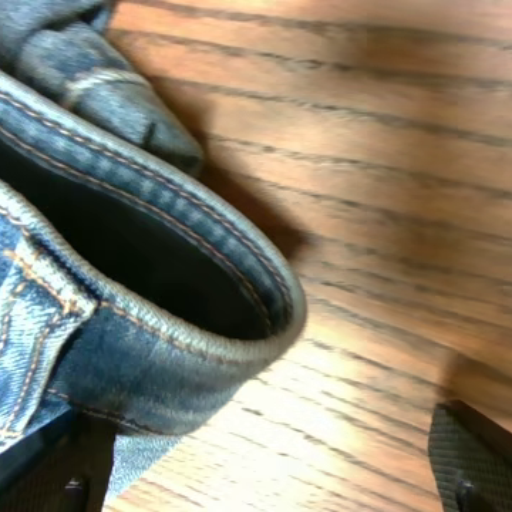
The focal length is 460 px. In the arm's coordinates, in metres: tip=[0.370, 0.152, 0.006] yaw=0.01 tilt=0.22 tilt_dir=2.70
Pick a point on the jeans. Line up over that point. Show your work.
Jeans: pixel (50, 282)
Spot straight below the gripper: (284, 379)
Error right in the image ≈ -0.032 m
Error up in the image ≈ 0.036 m
Image right, in the arm's axes = (cos(yaw), sin(yaw)) = (cos(0.01), sin(0.01)) = (1.000, 0.010)
Image up, in the arm's axes = (-sin(yaw), cos(yaw)) = (-0.010, 1.000)
Move = error right * image right + error up * image up = -0.032 * (1.000, 0.010) + 0.036 * (-0.010, 1.000) = (-0.032, 0.036) m
New position = tip + move = (0.370, 0.152) + (-0.032, 0.036) = (0.338, 0.188) m
Distance to move = sqrt((-0.032)^2 + 0.036^2) = 0.048 m
Lined up to begin with (within 0.02 m)? 0.048 >= 0.02, so no
